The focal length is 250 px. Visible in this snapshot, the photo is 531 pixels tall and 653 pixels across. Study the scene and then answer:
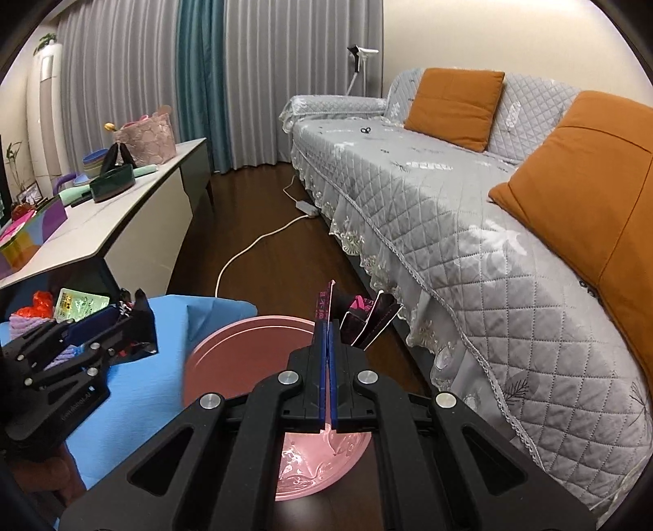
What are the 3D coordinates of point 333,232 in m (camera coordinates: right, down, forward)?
(0.022, -0.109, 0.761)

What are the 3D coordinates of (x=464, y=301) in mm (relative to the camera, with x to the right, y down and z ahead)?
(188, 45, 304)

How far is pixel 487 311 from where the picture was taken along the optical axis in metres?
0.264

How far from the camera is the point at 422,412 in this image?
6.7cm

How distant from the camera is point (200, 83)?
1.372 meters

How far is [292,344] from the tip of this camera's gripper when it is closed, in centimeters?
25.0

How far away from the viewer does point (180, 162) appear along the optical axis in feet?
2.335

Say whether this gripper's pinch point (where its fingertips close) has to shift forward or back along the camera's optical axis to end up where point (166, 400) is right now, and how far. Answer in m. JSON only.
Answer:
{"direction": "forward", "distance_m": 0.075}

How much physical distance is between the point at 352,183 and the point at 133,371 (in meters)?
0.622

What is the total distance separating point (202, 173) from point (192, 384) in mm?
1089

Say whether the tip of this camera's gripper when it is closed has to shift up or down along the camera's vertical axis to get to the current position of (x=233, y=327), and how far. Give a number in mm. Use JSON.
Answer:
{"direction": "down", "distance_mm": 47}

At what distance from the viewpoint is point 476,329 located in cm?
28.3

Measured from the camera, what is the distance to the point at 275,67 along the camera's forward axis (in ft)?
4.898

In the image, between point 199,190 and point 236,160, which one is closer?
point 199,190

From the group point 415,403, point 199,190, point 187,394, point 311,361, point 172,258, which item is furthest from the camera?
point 199,190

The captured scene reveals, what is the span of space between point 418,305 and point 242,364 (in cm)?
31.2

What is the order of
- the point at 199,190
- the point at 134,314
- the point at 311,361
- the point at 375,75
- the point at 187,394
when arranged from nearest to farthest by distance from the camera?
the point at 311,361
the point at 134,314
the point at 187,394
the point at 199,190
the point at 375,75

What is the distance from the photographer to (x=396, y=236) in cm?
47.3

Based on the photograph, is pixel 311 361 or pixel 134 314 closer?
pixel 311 361

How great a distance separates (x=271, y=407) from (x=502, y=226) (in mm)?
349

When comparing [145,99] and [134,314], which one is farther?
[145,99]

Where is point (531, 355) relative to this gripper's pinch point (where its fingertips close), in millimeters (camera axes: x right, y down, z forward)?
(227, 61, 68)

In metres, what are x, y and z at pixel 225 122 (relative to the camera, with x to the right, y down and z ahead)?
(-0.810, -1.169, 1.651)

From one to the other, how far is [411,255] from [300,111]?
134.4cm

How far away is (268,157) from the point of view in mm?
1967

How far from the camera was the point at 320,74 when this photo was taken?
1.628 meters

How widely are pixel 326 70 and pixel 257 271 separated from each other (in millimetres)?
1831
